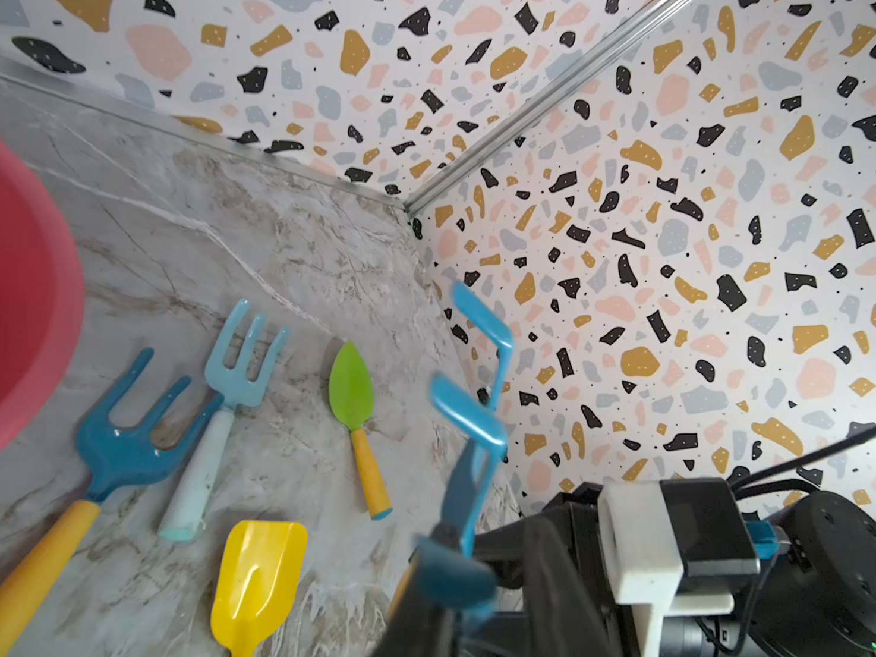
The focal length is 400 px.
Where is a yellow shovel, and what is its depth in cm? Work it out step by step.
Location: (263, 556)
Edges: (219, 580), (294, 596)
Size in pixels = sqrt((294 - 219)^2 + (596 - 580)^2) = 77 px
True size: about 6.6 cm
Distance = focal length * true size / size in pixels = 400 * 6.6 / 77 = 34.3 cm
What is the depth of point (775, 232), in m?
0.627
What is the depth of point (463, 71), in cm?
61.9
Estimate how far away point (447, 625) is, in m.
0.068
